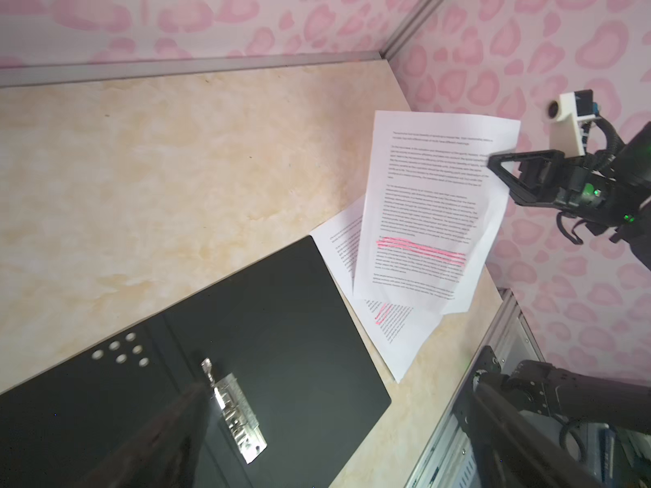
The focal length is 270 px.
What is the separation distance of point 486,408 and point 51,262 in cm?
39.5

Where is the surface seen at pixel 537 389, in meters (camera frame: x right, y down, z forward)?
(0.380, 0.244, 0.472)

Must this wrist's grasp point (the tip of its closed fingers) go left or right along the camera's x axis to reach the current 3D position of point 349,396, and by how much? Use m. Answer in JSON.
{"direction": "right", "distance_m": 0.035}

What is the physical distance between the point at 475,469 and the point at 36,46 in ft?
3.004

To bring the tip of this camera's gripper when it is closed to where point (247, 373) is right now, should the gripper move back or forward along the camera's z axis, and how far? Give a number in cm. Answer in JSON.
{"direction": "forward", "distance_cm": 26.9}

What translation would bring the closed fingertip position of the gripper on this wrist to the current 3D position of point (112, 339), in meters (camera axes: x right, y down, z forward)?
(-0.230, 0.045, 0.210)

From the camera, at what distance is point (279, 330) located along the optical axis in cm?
39.8

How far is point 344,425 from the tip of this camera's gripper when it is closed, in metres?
0.383

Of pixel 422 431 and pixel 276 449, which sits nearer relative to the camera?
pixel 276 449

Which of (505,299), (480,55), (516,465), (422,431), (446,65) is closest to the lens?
(516,465)

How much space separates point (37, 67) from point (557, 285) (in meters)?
1.060

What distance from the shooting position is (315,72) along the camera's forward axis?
56.9 cm

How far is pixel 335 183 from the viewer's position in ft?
1.723

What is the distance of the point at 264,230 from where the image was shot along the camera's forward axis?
42.5 centimetres

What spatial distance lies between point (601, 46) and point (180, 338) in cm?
83.5

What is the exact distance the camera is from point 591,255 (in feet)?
2.041

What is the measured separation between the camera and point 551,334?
75.1 centimetres

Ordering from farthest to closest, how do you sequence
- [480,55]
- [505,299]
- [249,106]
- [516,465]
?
[505,299], [480,55], [249,106], [516,465]

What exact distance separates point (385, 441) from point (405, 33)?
0.855 m

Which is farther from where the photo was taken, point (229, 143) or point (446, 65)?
point (446, 65)

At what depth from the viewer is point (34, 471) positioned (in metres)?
0.255

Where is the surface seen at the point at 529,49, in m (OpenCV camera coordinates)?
(0.432, -0.384, 0.559)

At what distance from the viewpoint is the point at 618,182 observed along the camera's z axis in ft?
1.122

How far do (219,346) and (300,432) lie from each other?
16.0 centimetres

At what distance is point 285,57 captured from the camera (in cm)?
54.8

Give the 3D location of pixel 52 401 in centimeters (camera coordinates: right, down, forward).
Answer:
(-25.8, 14.0, 27.1)

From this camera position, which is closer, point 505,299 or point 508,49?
point 508,49
